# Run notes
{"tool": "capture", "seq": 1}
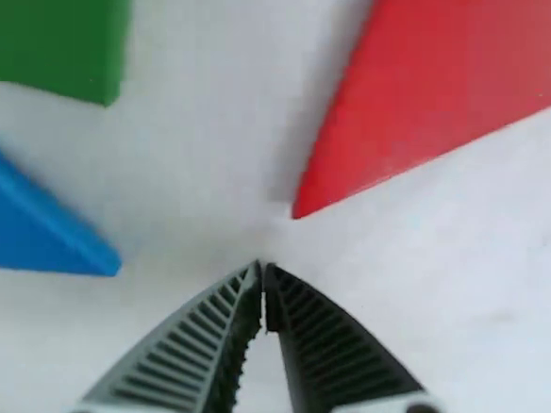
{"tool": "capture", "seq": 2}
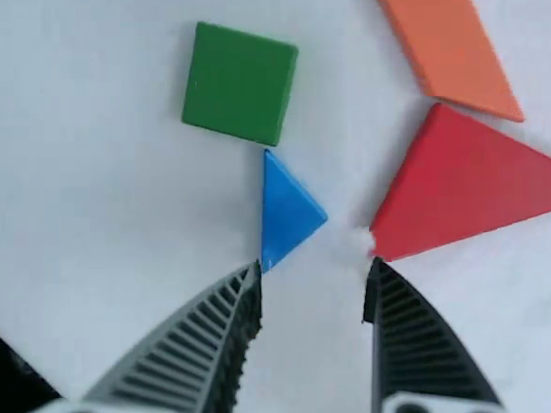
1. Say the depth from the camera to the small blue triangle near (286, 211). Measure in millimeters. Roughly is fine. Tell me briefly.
About 160 mm.
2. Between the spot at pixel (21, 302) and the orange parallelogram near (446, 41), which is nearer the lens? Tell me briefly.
Closer: the orange parallelogram near (446, 41)
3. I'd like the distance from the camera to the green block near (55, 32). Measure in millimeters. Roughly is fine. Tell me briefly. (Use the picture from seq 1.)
Depth: 88 mm.
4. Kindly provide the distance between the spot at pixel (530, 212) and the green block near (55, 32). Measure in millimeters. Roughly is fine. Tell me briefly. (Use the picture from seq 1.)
~125 mm
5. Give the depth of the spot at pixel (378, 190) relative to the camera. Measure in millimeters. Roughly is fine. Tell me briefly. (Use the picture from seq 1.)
About 115 mm.
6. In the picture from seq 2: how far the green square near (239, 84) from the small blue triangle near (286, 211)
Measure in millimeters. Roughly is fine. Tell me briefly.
About 49 mm.
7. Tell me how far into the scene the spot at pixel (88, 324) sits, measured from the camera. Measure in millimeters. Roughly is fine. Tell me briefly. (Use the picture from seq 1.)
Roughly 138 mm.
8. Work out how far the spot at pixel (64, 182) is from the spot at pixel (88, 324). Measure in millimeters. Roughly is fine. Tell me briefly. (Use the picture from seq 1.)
Close to 50 mm.
